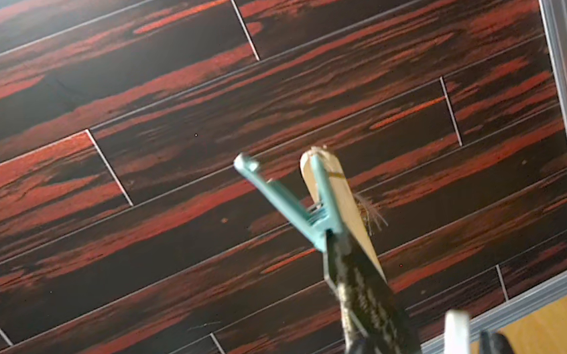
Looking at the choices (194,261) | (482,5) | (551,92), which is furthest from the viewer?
(194,261)

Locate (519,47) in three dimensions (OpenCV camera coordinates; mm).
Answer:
(350, -180, 599)

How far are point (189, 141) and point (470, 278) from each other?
1.652 feet

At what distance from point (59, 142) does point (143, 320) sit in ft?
0.910

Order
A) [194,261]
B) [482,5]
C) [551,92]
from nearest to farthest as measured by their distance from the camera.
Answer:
[482,5]
[551,92]
[194,261]

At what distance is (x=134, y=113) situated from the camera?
67.2cm

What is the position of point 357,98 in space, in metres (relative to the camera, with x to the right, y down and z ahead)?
(0.108, -0.107, 0.646)

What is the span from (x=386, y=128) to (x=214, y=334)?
16.21 inches

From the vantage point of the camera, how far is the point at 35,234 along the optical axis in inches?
29.39

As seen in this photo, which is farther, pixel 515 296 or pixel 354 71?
pixel 515 296

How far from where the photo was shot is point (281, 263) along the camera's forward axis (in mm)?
759

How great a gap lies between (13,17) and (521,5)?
2.153 ft

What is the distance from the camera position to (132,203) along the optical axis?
725 mm

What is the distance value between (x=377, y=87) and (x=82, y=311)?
52.3cm

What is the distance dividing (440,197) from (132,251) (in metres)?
0.459

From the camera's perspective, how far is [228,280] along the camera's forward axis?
2.533ft

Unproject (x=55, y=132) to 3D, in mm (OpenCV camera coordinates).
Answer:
(-278, -62, 687)

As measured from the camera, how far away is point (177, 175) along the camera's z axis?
70.5 cm

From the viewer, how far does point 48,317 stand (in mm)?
799

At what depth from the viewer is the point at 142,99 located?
26.13 inches

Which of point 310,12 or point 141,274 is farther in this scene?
point 141,274

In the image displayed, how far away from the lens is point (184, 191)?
0.715 meters

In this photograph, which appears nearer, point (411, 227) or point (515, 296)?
point (411, 227)
